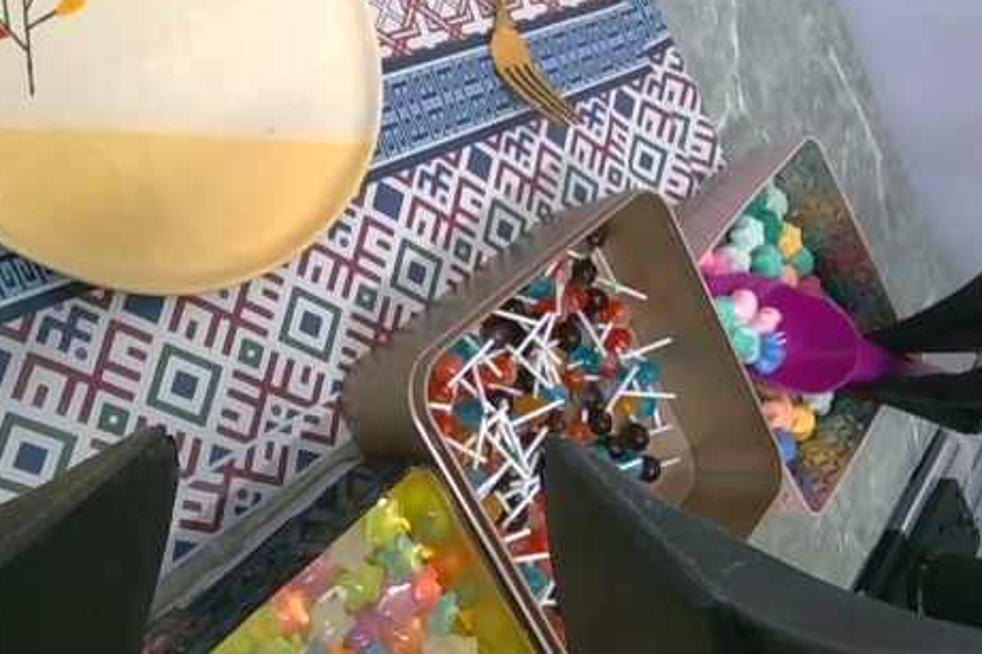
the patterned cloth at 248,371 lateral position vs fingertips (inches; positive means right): -2.1
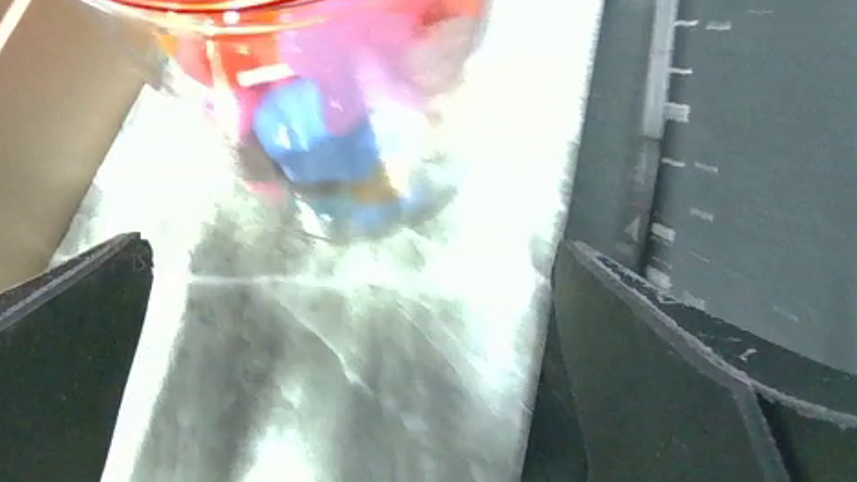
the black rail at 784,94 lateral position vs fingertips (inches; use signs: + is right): 4.1
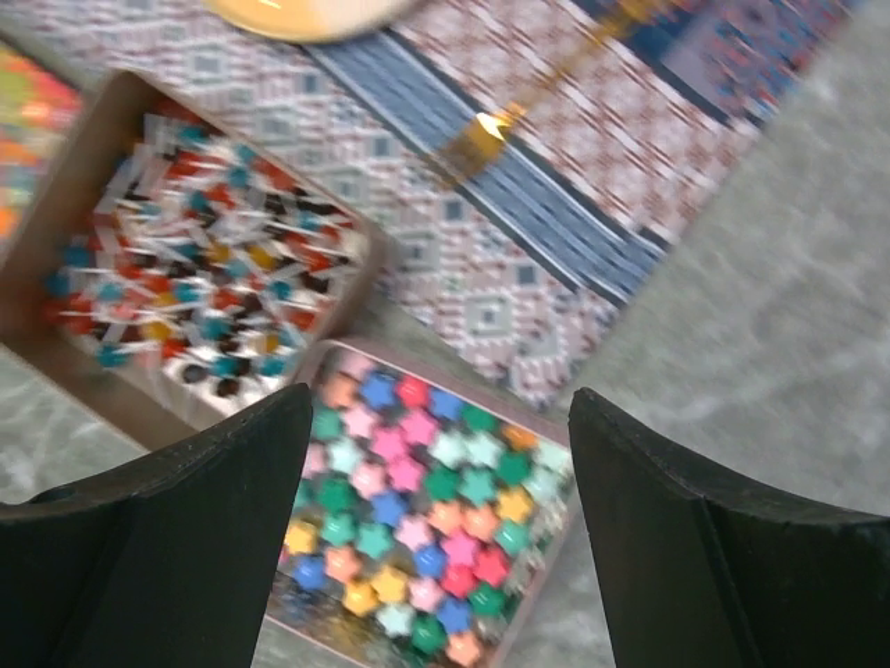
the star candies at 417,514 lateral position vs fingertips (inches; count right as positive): -0.8
